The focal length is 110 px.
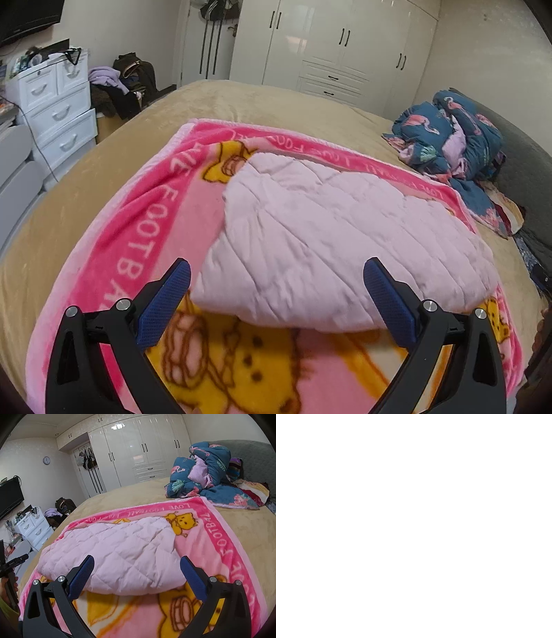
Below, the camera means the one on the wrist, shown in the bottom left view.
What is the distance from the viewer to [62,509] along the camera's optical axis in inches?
72.09

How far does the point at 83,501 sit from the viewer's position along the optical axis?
307.2 cm

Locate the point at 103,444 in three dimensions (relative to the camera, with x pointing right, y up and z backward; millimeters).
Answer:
(-803, 1975, -1860)

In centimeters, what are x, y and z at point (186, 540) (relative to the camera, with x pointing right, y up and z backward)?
(18.4, -5.0, -36.0)

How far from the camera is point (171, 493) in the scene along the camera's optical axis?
2.374 ft

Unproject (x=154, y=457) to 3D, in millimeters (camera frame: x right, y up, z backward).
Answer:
(421, 1647, -2069)

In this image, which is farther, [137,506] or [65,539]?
[137,506]

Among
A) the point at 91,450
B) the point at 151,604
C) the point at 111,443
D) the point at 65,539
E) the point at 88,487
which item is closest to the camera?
the point at 151,604

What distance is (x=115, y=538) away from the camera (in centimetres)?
31.6

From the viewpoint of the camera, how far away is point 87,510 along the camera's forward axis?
1.061 m

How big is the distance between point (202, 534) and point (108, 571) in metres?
0.361

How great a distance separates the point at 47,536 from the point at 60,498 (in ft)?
3.627

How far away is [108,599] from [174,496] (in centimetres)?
75.2

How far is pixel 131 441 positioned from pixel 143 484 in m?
1.456

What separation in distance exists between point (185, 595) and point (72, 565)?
324 millimetres

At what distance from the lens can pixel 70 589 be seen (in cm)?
6.0

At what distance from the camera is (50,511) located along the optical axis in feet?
4.655

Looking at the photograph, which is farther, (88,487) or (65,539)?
(88,487)

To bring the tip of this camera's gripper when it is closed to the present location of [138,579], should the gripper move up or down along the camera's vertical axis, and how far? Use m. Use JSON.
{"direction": "down", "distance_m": 0.075}

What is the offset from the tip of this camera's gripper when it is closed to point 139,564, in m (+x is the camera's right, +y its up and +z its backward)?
(0.005, -0.047, -0.097)

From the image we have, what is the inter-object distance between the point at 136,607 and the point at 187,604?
130 millimetres

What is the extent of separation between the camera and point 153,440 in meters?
1.819

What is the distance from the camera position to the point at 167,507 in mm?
625

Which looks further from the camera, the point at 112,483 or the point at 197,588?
the point at 112,483

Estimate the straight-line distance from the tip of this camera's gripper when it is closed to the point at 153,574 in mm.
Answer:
103

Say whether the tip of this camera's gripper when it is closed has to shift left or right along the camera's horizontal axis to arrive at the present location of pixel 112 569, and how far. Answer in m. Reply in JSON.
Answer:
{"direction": "left", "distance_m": 0.057}

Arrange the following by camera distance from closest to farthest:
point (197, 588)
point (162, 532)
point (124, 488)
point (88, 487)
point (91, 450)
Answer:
point (197, 588) < point (162, 532) < point (124, 488) < point (91, 450) < point (88, 487)
